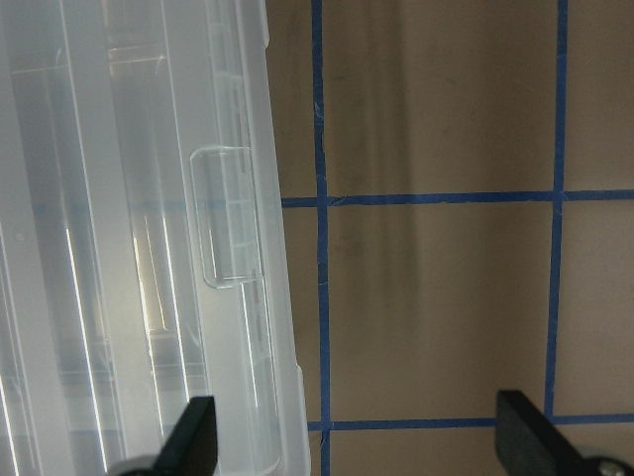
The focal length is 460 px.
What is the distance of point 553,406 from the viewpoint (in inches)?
19.08

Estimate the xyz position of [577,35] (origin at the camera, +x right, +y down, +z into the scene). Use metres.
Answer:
(0.247, -0.194, 0.439)

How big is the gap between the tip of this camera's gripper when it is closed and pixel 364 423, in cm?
35.8

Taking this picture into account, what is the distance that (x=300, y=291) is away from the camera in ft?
1.543

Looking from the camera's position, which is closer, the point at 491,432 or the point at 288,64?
the point at 288,64

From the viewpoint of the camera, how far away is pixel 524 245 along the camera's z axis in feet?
1.522

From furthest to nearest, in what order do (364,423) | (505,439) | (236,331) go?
(364,423) → (236,331) → (505,439)

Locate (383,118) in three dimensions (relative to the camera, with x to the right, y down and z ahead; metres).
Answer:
(0.063, -0.116, 0.449)

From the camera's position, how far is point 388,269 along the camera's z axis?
468 mm

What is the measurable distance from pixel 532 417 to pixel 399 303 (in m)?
0.348

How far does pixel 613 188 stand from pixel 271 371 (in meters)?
0.381

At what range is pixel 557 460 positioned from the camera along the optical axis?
10.9 cm

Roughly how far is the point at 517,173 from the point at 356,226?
0.550 ft

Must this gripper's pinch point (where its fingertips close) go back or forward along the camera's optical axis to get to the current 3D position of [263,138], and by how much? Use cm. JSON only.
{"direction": "forward", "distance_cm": 15.0}

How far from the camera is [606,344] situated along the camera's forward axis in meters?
0.476

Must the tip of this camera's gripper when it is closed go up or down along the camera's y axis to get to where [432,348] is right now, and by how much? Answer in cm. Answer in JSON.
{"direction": "down", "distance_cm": 5.7}

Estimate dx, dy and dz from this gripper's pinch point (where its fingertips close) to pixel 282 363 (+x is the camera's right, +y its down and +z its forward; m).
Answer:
(-0.036, 0.028, 0.154)

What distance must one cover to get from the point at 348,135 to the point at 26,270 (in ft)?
1.009

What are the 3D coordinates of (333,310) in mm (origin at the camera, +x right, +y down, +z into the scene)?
(15, 75, 473)

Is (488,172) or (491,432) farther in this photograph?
(491,432)

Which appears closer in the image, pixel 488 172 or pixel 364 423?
pixel 488 172

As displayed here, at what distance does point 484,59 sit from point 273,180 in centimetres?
26.5

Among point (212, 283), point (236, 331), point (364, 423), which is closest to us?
point (236, 331)

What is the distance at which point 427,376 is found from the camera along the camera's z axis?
482mm

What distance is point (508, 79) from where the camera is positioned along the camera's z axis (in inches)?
17.50

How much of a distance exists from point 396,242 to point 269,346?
201 millimetres

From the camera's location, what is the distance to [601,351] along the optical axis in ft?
1.565
